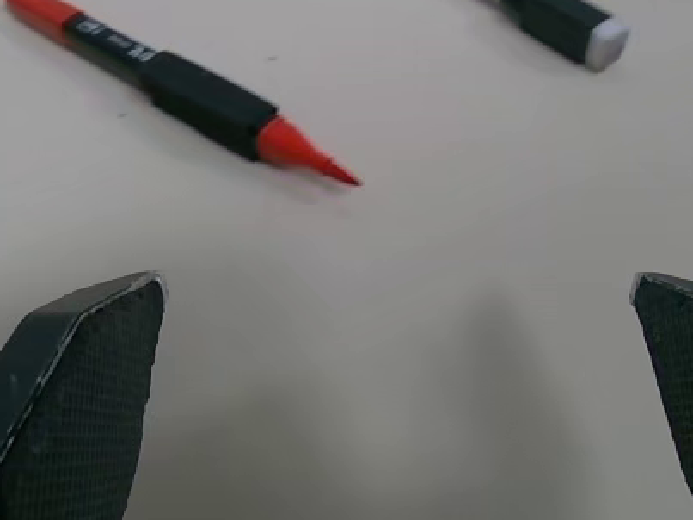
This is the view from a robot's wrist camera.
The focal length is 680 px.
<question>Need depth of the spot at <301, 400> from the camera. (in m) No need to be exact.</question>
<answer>0.13 metres</answer>
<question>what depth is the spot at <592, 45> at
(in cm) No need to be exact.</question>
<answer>19 centimetres</answer>
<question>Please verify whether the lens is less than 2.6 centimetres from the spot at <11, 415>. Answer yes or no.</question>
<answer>no</answer>
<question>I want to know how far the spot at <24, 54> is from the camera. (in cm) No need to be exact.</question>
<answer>20 centimetres</answer>
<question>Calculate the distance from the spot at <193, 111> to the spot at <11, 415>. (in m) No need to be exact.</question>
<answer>0.13 metres</answer>
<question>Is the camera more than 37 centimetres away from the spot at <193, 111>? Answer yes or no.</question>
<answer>no</answer>
